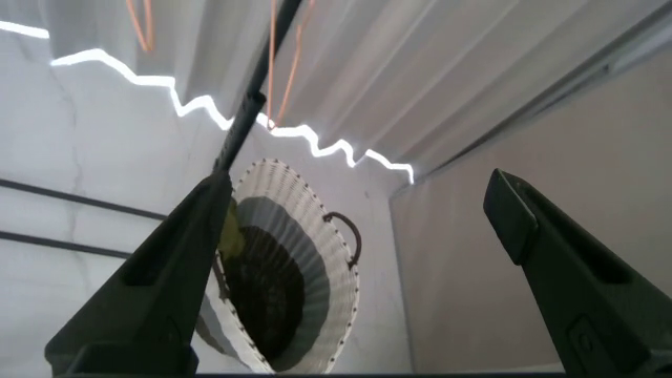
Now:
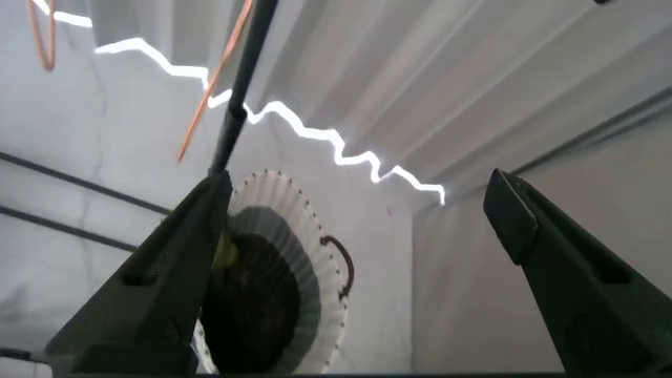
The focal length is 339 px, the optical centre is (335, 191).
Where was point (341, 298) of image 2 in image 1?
[351, 267]
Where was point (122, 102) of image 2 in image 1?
[93, 112]
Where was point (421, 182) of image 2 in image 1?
[391, 161]
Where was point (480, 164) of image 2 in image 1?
[443, 139]
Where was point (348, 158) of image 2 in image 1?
[323, 149]
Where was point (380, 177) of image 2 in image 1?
[355, 162]
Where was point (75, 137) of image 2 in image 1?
[48, 150]
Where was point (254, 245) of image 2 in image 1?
[251, 237]
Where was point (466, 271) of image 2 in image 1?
[446, 238]
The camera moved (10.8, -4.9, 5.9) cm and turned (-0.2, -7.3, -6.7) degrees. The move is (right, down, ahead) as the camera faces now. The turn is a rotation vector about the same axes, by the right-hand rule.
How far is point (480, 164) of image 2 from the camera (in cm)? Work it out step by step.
Match in image 1: (443, 139)
Lens distortion: small
Corrected for the turn = (443, 139) rotated by (0.2, 7.3, 6.7) degrees = (499, 151)
Shift in x = 499 - 480 = 19 px
Pixels from centre = 499 - 335 = 164 px
Depth = (focal length * move right - pixels from centre * move ahead) / shift = (339 * 10.8 - 164 * 5.9) / 19 = (3661.2 - 967.6) / 19 = 2693.6 / 19 = 141.8 cm
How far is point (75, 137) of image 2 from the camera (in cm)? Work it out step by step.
Match in image 1: (48, 150)
Lens distortion: too large to triangulate
Depth by eye ~ 106.9 cm
